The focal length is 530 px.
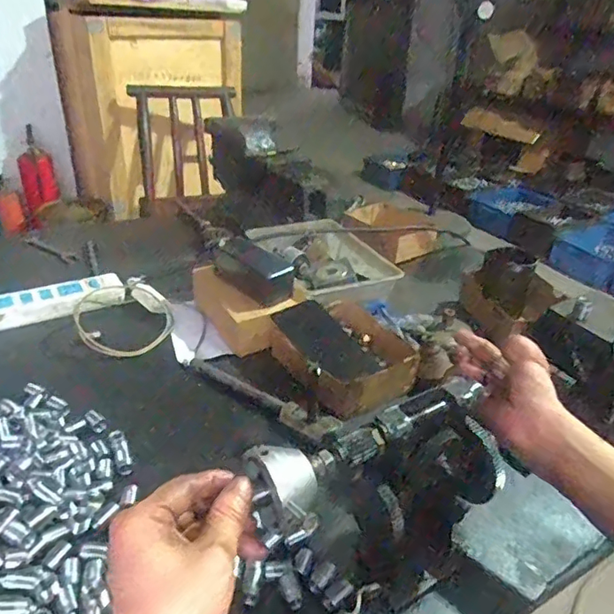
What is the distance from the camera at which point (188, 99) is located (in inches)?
80.84

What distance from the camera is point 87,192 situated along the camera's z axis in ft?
7.896

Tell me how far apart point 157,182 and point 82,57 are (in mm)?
537

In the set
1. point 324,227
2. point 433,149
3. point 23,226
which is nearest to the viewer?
point 324,227

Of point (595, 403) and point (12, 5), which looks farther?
point (12, 5)

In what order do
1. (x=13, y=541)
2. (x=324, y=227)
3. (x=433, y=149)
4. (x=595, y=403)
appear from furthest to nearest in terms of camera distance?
(x=433, y=149)
(x=324, y=227)
(x=595, y=403)
(x=13, y=541)

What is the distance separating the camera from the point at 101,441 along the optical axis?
562 mm

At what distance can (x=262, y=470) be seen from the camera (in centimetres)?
31.8

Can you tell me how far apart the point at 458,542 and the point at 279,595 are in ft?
0.560

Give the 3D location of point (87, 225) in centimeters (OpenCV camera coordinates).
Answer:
(-103.8, -38.6, 248.7)

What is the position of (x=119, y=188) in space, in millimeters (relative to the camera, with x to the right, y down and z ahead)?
(-775, -493, 2181)

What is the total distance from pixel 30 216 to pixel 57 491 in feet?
7.387

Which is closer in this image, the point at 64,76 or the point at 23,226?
the point at 64,76

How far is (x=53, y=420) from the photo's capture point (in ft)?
1.916

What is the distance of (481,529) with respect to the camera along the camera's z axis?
501mm

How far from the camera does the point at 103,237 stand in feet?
8.222

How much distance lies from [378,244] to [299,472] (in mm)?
735

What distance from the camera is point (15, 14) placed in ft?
6.473

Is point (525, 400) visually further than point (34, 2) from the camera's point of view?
No

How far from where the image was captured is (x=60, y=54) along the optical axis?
2.108 metres

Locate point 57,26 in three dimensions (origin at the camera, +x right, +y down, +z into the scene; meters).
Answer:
(-0.971, -1.091, 2.046)

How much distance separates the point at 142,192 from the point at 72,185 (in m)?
0.452

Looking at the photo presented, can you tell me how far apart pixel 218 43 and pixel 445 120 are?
1554 millimetres
